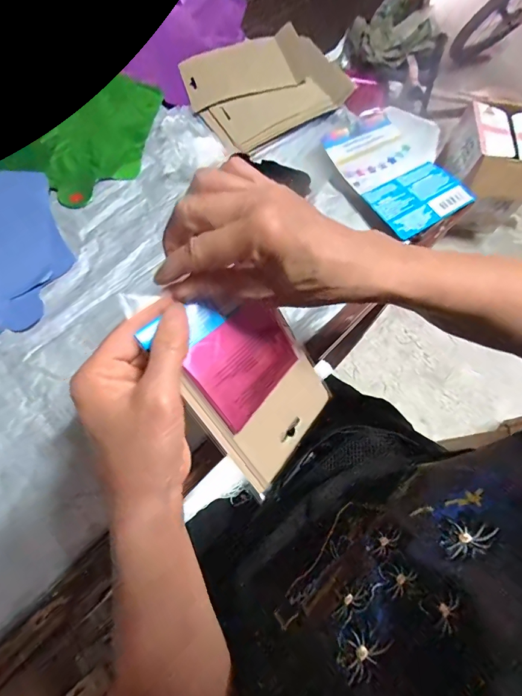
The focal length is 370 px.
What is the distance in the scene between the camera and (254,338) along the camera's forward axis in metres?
0.29

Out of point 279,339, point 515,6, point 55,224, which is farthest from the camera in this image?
point 515,6

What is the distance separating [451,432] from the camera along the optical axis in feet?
3.56

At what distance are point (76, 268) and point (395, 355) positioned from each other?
3.210ft

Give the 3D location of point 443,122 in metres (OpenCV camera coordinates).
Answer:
(0.692, -0.852, 1.398)

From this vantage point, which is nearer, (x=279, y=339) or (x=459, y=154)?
(x=279, y=339)

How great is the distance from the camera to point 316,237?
0.726 feet

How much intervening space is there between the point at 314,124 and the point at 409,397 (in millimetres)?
864

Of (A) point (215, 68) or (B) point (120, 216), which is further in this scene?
(A) point (215, 68)

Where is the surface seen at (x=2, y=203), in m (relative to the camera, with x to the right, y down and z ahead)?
(-0.323, -0.181, 0.462)

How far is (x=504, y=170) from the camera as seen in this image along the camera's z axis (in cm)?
112.4

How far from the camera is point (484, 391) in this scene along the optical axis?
1200mm

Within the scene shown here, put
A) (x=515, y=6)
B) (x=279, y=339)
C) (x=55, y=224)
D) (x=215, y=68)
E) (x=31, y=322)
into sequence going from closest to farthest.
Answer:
1. (x=279, y=339)
2. (x=31, y=322)
3. (x=55, y=224)
4. (x=215, y=68)
5. (x=515, y=6)

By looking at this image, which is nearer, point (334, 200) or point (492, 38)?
point (334, 200)

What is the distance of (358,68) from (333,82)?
1305mm

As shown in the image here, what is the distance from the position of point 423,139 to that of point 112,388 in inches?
60.07

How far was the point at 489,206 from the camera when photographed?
1250mm

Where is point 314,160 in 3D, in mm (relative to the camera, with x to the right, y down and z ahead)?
(70, -245, 481)

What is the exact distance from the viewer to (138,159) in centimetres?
49.0

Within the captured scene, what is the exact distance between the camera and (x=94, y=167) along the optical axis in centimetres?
48.7

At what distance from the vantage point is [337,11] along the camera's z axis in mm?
1575

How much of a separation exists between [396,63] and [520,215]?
0.77 m

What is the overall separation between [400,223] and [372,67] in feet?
4.80
